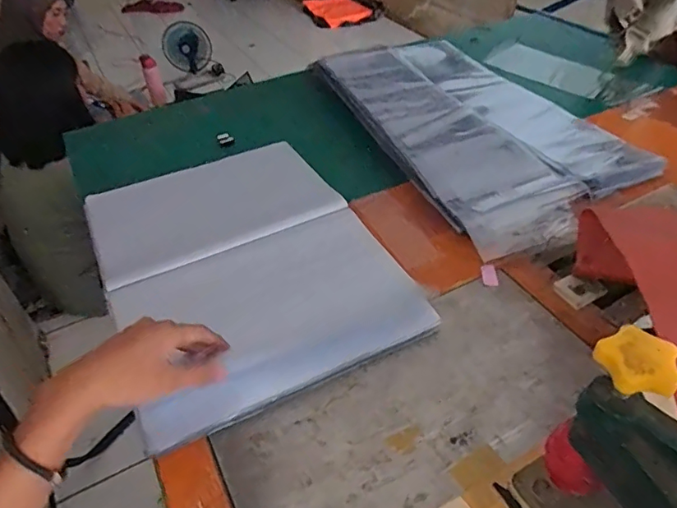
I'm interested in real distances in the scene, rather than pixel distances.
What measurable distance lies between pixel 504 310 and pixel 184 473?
1.259ft

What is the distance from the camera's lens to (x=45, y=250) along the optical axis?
5.316 feet

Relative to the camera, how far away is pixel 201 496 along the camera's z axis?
0.45 m

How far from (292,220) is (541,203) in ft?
1.08

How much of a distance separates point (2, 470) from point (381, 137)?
25.70 inches

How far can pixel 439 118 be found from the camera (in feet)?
2.67

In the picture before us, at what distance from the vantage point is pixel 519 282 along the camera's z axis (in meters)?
0.61

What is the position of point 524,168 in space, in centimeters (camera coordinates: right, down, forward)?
(25.9, -12.0, 70.7)

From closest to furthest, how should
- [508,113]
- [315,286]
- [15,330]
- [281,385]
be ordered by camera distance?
[281,385] < [315,286] < [508,113] < [15,330]

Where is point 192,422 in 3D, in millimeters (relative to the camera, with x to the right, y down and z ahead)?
(-141, 162, 494)

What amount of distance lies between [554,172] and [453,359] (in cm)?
32.5

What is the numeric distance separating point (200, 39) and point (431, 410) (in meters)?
2.63

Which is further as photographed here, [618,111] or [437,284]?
[618,111]

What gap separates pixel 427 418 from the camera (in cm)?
49.6

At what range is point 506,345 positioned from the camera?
558 millimetres

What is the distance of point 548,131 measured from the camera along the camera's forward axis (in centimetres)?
86.7

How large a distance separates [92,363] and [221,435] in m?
0.14

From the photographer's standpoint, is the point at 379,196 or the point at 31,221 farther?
the point at 31,221

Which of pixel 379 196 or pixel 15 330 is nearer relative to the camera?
pixel 379 196

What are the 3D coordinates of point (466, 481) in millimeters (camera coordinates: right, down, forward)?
(113, 200, 448)

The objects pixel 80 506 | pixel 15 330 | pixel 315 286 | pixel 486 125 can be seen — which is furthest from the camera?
pixel 15 330

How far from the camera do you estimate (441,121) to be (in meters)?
0.81

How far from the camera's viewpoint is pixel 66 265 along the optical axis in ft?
5.40
